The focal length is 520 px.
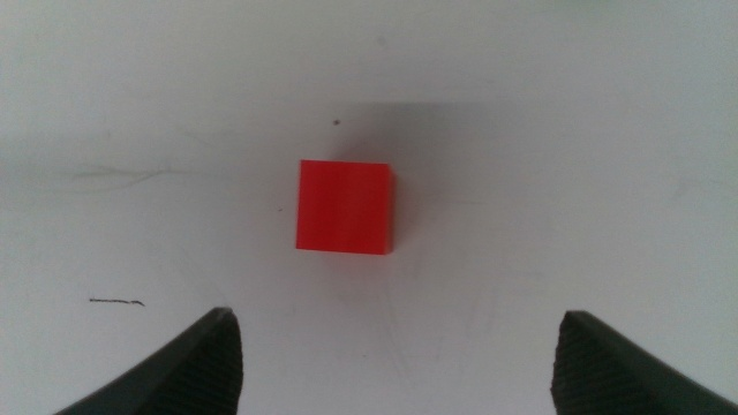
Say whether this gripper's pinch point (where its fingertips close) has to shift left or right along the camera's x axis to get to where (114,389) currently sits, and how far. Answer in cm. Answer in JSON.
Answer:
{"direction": "left", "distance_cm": 4.6}

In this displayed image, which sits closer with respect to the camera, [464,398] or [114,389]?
[114,389]

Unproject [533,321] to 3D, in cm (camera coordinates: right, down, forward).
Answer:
(9.8, 6.8, 31.4)

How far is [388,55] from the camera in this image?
1.090ft

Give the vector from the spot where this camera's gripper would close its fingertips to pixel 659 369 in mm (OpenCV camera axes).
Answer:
(43, -4, -29)

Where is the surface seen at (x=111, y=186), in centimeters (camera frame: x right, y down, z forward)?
(-17.2, -1.5, 34.9)

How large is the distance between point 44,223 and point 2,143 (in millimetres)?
64

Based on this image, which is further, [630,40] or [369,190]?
[630,40]

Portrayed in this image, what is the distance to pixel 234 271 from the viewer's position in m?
0.337

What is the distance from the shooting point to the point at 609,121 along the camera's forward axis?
1.022 feet

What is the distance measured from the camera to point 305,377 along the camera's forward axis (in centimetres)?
33.0

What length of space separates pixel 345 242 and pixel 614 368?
199mm

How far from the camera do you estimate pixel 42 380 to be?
0.351m

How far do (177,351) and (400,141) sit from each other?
251mm

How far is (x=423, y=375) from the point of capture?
12.64 inches

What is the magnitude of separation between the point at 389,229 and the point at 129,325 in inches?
7.19

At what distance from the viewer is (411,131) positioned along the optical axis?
0.328m

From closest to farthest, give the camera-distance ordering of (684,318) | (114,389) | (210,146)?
(114,389), (684,318), (210,146)

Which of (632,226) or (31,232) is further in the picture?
(31,232)

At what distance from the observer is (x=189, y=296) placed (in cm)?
34.0

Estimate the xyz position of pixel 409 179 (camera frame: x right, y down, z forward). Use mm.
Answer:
(25, -18, 327)

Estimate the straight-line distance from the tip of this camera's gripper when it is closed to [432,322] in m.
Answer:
0.209

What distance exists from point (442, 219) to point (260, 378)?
154 millimetres

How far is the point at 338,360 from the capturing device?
12.91 inches

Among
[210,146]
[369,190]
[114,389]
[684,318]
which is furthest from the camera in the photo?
[210,146]

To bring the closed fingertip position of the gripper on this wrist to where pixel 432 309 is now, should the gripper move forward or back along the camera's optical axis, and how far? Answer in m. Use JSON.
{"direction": "forward", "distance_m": 0.203}

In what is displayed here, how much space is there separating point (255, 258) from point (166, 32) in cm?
16.2
